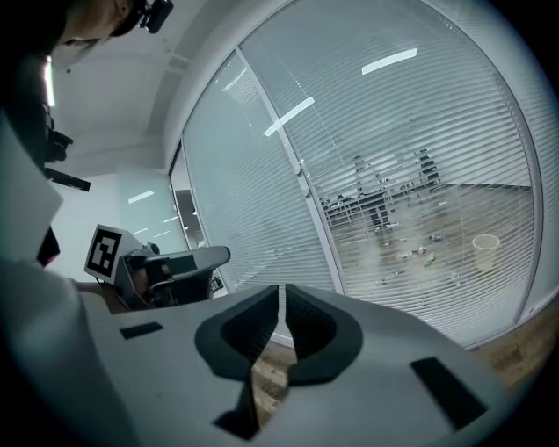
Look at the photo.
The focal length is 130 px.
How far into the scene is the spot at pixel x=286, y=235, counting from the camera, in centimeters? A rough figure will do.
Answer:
69 cm
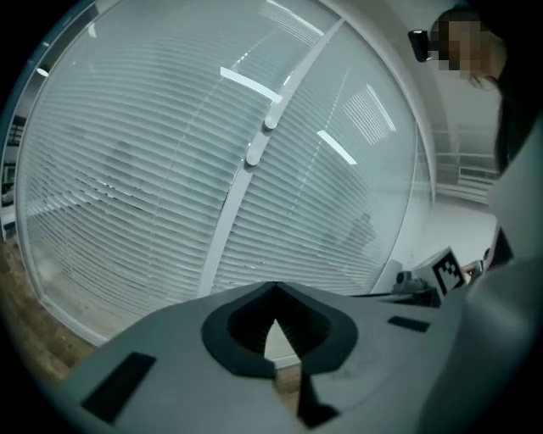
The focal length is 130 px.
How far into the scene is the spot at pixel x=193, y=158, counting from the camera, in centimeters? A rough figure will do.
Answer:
25 cm
